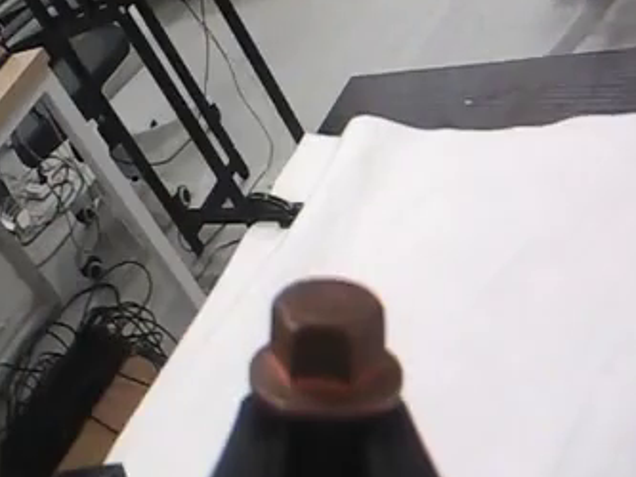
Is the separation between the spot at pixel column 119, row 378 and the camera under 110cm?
no

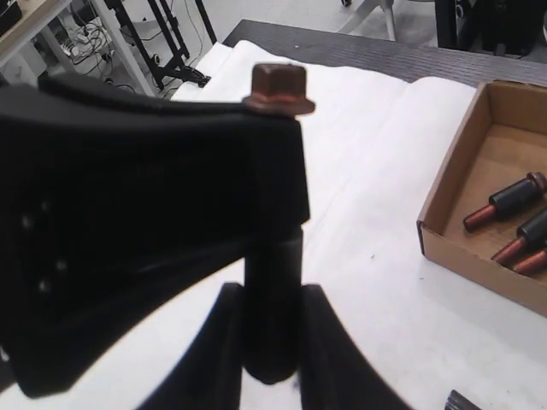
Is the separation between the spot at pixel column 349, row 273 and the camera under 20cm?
no

